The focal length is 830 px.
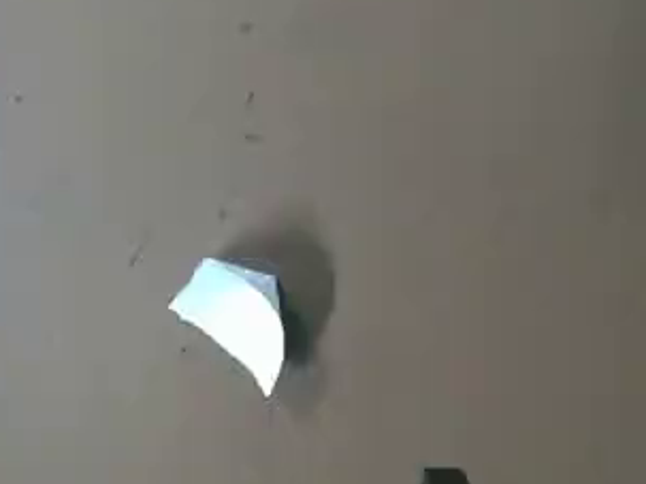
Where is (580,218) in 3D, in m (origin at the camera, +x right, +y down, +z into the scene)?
(0.137, -0.013, 0.454)

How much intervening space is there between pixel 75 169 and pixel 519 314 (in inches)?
9.77

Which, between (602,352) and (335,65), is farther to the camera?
(602,352)

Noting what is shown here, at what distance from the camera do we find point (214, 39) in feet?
1.351

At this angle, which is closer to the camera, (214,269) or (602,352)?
(214,269)

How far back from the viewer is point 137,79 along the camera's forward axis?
0.410 m

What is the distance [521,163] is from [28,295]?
268 millimetres

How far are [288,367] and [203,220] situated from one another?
0.301 feet

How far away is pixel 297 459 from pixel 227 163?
0.166 m

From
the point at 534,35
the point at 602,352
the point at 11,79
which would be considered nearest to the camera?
the point at 11,79

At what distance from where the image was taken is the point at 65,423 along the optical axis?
0.436 meters

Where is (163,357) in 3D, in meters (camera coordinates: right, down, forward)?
(-0.085, 0.061, 0.438)

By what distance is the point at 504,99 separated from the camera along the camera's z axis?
0.437m

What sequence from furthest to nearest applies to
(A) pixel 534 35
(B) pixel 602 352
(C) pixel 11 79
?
(B) pixel 602 352 > (A) pixel 534 35 > (C) pixel 11 79

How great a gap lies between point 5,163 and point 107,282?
0.081 meters

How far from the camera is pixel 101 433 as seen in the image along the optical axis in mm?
440

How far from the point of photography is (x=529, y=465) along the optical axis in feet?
1.558

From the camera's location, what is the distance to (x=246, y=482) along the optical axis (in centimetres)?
45.6

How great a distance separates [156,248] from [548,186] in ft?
0.688

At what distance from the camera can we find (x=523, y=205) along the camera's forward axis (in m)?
0.448

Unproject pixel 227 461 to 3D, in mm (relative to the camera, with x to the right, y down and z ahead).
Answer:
(-53, 119, 452)

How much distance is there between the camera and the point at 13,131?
40.7cm

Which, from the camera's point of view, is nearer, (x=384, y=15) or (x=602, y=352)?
(x=384, y=15)
